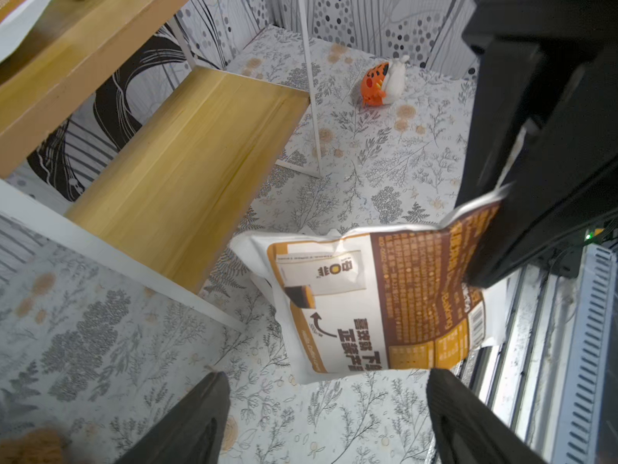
Q: I'm trying to figure out how much farther back point <329, 391> is than point <75, 239>. Any idea?
A: 201mm
Q: Between point <390, 157> and point <545, 421>, which is further from where the shot was taken?
A: point <390, 157>
Q: How far off is point <519, 344> from whoever took this picture?
A: 341mm
Q: Let me know the depth of point <25, 83>.
A: 127mm
Q: How far does point <38, 258> lie from the point of view of this shot?
A: 509mm
